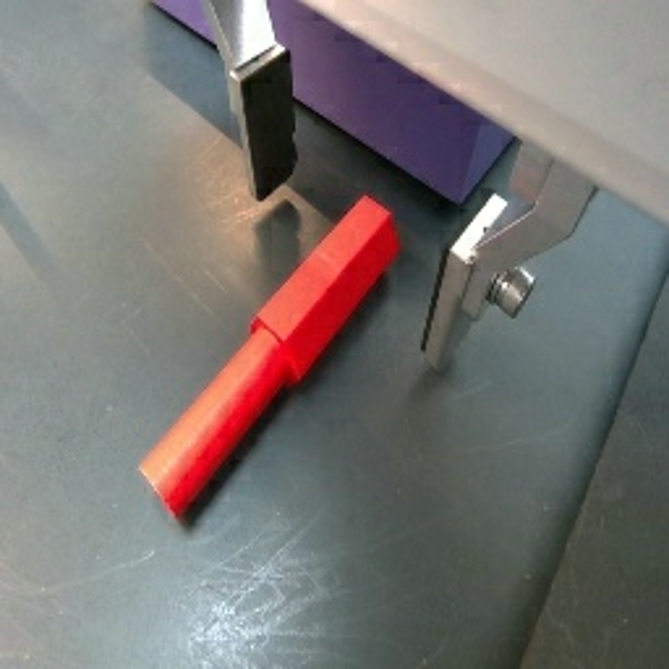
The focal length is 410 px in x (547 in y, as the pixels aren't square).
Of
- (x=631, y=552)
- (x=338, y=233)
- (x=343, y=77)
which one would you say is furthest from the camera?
(x=343, y=77)

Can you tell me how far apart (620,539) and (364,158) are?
14.4cm

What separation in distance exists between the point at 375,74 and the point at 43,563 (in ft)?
0.55

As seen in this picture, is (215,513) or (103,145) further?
(103,145)

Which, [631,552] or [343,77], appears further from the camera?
[343,77]

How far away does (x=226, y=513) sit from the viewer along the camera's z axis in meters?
0.12

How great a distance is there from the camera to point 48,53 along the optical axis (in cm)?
22.7

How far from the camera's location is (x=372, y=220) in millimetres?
141

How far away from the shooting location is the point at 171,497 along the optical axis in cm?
10.4

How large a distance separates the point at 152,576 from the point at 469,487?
0.09 m

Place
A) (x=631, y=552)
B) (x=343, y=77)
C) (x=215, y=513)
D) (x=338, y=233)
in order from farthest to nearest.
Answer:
(x=343, y=77)
(x=338, y=233)
(x=215, y=513)
(x=631, y=552)

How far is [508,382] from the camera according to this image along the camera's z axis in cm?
13.6

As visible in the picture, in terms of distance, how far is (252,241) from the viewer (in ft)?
0.54

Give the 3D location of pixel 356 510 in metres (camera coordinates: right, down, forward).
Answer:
(0.008, 0.038, 0.116)

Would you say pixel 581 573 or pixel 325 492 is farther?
pixel 325 492

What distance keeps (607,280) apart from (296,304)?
12.3 centimetres

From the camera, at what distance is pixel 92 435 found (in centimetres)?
12.5

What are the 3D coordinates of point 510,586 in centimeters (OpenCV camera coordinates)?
(4.9, 5.1, 10.8)

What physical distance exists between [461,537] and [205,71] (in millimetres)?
212

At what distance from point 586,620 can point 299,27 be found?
0.19 m

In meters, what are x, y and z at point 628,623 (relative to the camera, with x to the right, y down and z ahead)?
(0.064, 0.046, 0.086)

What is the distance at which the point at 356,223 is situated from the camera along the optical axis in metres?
0.14

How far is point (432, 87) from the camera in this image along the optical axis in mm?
150
